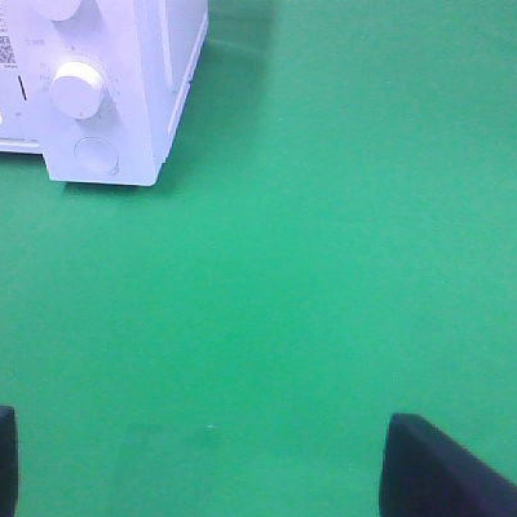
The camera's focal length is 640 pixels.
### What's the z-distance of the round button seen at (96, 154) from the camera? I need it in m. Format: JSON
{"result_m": 0.509}

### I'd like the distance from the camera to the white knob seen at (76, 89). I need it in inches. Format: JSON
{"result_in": 17.8}

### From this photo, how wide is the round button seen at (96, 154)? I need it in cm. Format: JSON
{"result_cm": 3.4}

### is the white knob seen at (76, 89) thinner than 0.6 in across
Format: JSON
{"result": false}

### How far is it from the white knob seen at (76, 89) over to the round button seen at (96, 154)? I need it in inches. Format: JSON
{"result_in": 2.6}

